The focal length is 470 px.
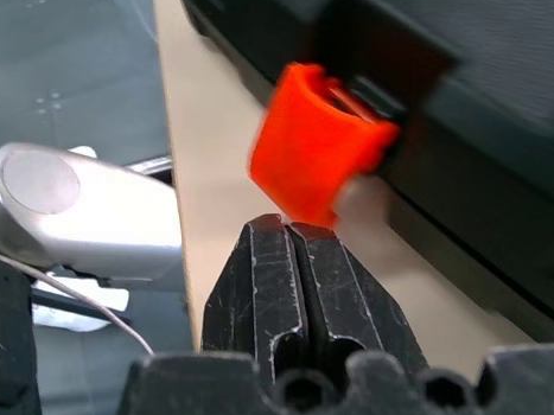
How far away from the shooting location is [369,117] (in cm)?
12.4

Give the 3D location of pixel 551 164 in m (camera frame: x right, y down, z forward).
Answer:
(0.056, -0.009, 0.099)

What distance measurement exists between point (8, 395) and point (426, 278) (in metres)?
0.23

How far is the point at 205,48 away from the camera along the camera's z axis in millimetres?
211

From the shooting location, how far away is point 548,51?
0.11 metres

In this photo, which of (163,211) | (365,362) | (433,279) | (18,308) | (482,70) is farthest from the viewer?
(163,211)

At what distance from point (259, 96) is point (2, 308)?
0.20 m

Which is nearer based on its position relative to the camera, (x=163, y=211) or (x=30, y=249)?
(x=30, y=249)

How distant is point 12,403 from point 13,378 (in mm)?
14

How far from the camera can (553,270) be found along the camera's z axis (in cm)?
10.7

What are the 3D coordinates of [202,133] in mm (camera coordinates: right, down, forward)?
(-30, -30, 187)

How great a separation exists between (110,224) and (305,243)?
307 millimetres

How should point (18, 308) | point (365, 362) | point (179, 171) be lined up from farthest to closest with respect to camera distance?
point (18, 308) → point (179, 171) → point (365, 362)

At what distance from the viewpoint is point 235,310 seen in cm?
6.8

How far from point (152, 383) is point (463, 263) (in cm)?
10.4

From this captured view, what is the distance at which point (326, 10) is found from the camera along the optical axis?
0.13 meters

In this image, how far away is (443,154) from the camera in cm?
11.4

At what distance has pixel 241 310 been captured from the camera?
0.219 ft

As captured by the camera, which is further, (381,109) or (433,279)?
(433,279)

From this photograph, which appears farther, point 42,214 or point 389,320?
point 42,214

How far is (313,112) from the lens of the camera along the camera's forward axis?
0.12m

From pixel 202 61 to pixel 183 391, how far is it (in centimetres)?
18.0

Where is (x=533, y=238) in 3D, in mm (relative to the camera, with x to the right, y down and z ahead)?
(56, 7, 107)
